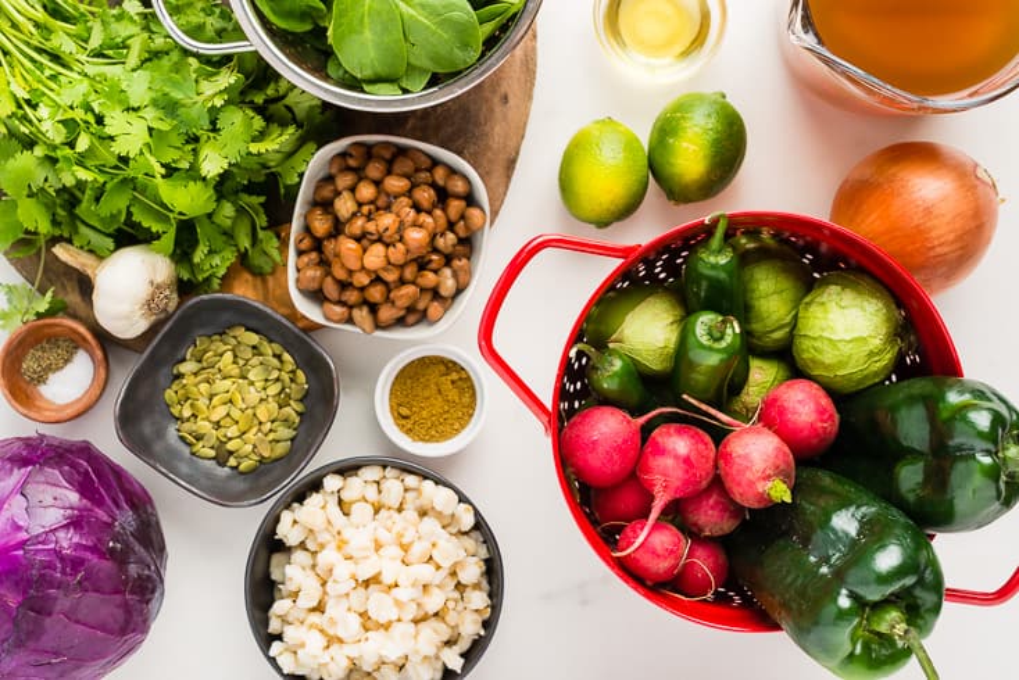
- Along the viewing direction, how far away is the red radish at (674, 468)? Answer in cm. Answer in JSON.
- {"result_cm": 75.5}
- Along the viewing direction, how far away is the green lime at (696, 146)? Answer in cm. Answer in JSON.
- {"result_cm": 83.1}
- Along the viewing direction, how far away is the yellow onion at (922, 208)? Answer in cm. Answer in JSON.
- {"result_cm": 82.7}
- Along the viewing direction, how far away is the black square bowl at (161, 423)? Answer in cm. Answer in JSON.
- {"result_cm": 88.3}
